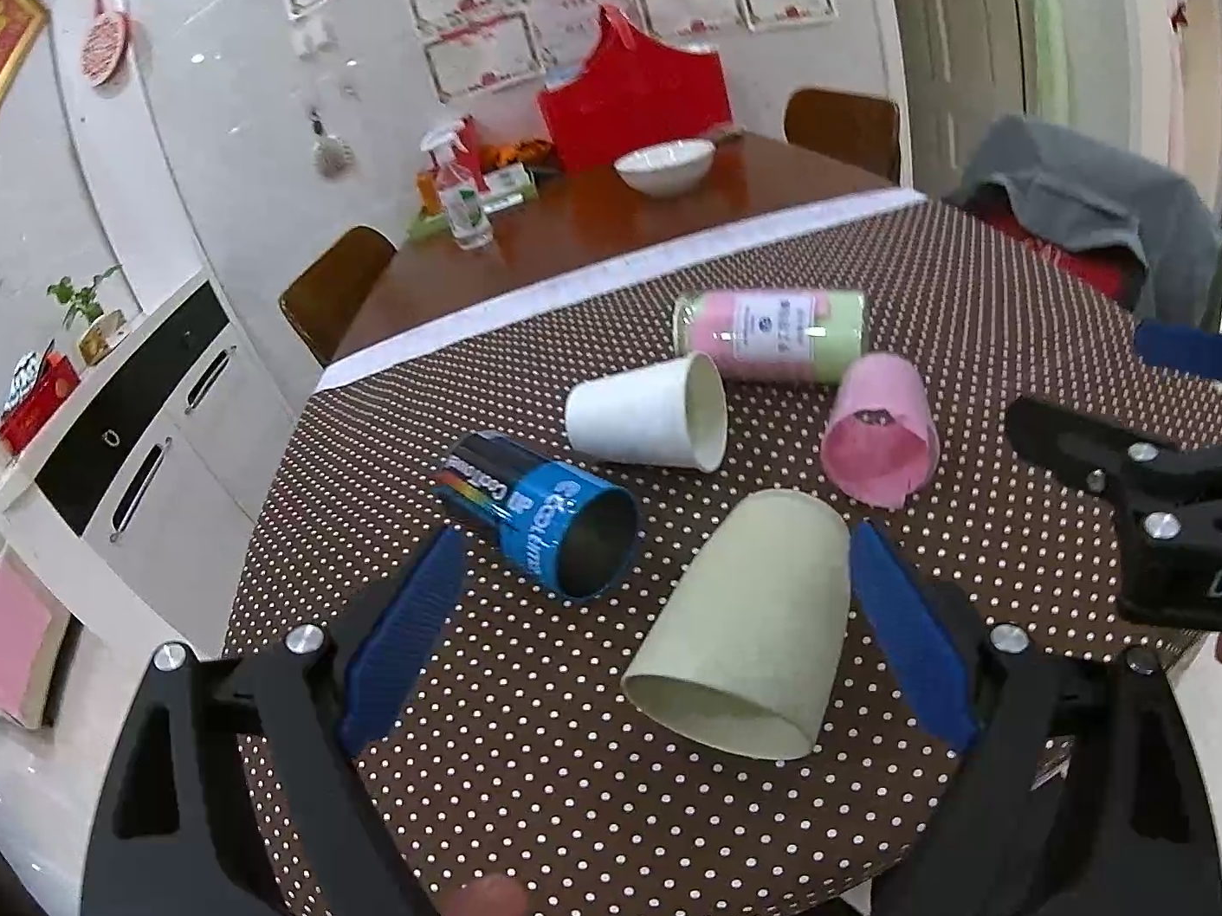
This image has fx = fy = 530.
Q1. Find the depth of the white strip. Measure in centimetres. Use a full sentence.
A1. The picture puts the white strip at a depth of 61.0 centimetres.

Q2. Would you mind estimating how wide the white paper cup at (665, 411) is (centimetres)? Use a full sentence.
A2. The width of the white paper cup at (665, 411) is 5.9 centimetres.

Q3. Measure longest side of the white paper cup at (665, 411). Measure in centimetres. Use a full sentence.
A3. The span of the white paper cup at (665, 411) along its longest direction is 10.7 centimetres.

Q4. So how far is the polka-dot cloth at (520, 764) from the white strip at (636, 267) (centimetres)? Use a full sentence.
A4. The white strip at (636, 267) lies at a distance from the polka-dot cloth at (520, 764) of about 51.8 centimetres.

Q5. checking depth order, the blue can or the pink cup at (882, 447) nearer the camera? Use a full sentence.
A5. Comparing the blue can with the pink cup at (882, 447), the nearer to the camera is the blue can.

